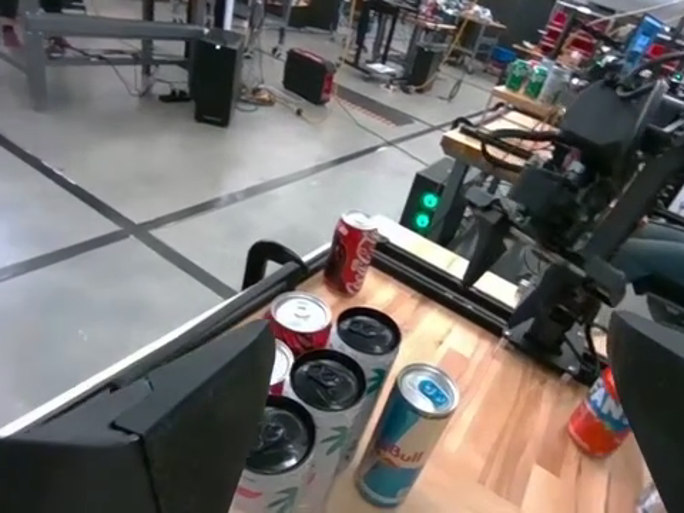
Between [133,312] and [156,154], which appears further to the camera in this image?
[156,154]

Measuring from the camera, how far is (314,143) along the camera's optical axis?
12.470 feet

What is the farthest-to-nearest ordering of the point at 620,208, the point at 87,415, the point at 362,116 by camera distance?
1. the point at 362,116
2. the point at 620,208
3. the point at 87,415

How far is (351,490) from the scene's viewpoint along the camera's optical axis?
0.421m

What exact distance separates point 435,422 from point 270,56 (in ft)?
18.488

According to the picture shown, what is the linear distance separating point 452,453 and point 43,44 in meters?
3.553

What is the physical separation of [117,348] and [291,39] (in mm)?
4997

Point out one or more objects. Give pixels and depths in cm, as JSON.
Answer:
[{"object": "cans", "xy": [334, 385], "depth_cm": 31.7}]

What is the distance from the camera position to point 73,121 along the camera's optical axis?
3.113 m

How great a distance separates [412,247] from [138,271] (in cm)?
151.5

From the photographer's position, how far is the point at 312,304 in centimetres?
43.8

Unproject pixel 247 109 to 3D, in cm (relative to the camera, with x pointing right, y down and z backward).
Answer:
(-81.2, -128.3, -411.3)

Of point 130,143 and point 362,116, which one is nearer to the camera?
point 130,143

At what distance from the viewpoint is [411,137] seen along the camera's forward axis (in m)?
4.549

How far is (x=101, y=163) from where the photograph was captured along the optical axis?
2.758m

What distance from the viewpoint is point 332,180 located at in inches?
129.50

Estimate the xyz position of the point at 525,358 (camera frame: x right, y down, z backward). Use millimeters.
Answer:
(291, 162, -705)

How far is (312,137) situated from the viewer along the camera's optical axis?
3.918m
